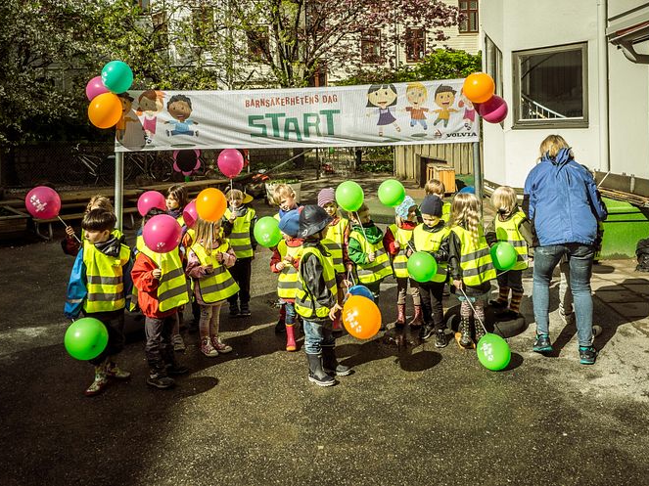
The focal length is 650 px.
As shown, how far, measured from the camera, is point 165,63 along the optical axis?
703 inches

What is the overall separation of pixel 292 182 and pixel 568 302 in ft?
36.9

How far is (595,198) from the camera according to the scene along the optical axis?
18.2 ft

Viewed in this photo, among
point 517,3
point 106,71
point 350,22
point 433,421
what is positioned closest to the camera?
point 433,421

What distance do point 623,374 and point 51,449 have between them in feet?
14.6

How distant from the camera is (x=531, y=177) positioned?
5.80m

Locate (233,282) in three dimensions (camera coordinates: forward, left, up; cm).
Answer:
(617, 87, -37)

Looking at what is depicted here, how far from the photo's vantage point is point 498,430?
4436 mm

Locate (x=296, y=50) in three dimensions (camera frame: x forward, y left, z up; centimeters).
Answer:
(1938, 85, 579)

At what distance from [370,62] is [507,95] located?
37.4 ft

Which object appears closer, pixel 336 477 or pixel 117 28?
pixel 336 477

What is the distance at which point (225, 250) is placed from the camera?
6.15 m

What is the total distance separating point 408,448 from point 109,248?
9.36 feet

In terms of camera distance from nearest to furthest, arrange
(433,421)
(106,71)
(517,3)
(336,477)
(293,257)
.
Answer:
1. (336,477)
2. (433,421)
3. (293,257)
4. (106,71)
5. (517,3)

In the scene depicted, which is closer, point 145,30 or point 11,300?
point 11,300

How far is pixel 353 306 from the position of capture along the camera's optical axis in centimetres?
496

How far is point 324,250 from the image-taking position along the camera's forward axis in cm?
532

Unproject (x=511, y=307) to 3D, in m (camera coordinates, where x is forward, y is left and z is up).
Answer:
(6.86, -1.98, -0.68)

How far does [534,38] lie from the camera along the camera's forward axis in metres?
11.7

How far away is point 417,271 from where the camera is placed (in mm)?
5589

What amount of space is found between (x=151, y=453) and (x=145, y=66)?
15044 mm

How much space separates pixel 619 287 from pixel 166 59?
14.1 meters

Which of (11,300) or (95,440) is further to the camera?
(11,300)
